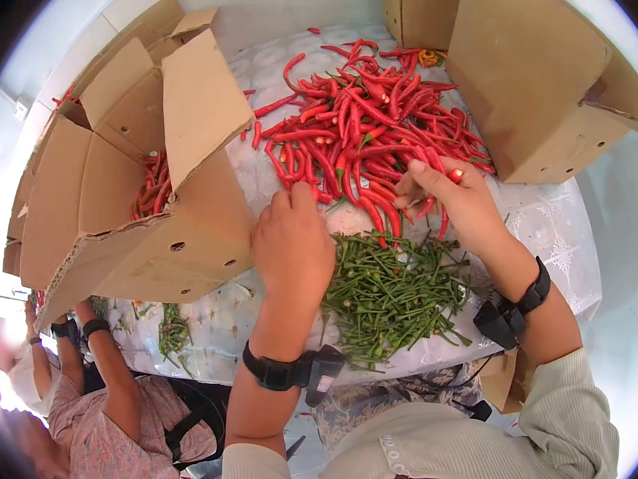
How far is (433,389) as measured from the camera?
344mm

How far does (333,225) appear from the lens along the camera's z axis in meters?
0.307

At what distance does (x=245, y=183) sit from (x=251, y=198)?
0.101 ft

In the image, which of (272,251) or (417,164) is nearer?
(417,164)

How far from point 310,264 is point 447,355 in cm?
20.1

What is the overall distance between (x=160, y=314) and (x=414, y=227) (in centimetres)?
40.1

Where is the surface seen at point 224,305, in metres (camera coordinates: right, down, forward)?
(-0.130, 0.088, 0.308)

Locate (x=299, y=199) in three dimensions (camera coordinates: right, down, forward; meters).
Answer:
(-0.020, -0.040, 0.243)

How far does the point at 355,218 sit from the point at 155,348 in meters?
0.386

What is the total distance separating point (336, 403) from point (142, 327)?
387 millimetres

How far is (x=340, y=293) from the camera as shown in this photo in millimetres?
272

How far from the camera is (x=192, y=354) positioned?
0.993 ft

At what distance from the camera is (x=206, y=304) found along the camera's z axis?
31.5 centimetres

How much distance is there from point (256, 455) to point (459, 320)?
0.972ft

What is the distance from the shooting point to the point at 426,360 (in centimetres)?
24.6

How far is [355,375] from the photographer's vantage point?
258 millimetres

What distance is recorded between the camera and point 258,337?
0.229 metres

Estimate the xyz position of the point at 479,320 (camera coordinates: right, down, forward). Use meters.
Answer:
(0.168, 0.084, 0.207)

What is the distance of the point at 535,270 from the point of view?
0.174 metres
